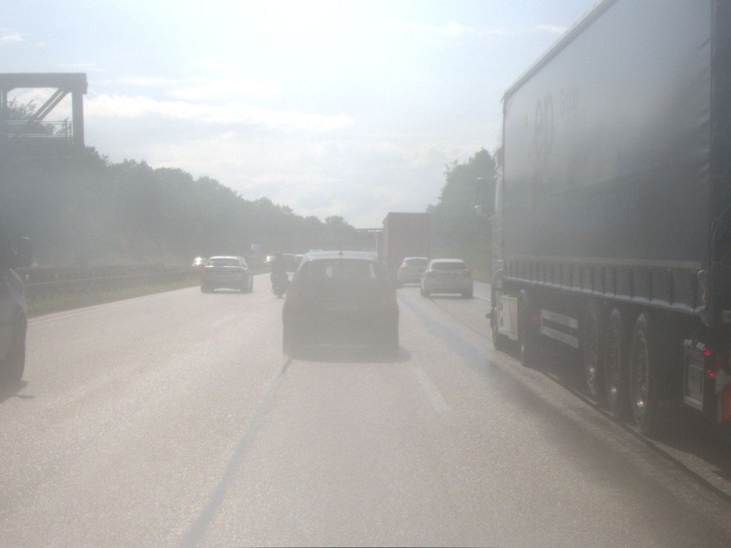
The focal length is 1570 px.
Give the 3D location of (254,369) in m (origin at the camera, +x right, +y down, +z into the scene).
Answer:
(-1.48, 1.27, 20.95)

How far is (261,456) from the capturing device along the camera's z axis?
12.2 m

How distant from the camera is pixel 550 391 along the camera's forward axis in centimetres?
1827

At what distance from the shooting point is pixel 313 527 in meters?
8.88

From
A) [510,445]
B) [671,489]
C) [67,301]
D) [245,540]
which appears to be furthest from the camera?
[67,301]

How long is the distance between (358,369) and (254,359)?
2.23 m

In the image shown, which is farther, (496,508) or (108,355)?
(108,355)

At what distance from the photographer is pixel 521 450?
1268 centimetres

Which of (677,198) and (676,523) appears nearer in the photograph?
(676,523)

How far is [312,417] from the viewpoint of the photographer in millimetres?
15055

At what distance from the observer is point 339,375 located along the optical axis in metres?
20.3

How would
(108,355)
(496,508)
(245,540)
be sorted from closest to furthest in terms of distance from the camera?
(245,540), (496,508), (108,355)

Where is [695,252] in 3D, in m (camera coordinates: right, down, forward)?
(2.37, -0.15, 11.28)

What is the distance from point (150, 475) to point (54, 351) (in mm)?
13822

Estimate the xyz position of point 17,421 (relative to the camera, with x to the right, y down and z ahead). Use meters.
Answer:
(-3.18, 1.34, 14.31)

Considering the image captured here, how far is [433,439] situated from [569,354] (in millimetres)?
7446

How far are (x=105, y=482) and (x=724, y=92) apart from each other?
190 inches

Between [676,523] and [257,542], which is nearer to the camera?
[257,542]

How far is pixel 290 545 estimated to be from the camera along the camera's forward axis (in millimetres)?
8376

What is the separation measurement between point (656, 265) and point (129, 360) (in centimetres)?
1130

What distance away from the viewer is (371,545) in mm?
8451

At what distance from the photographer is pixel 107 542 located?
8424mm

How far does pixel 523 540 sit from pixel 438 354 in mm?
15916
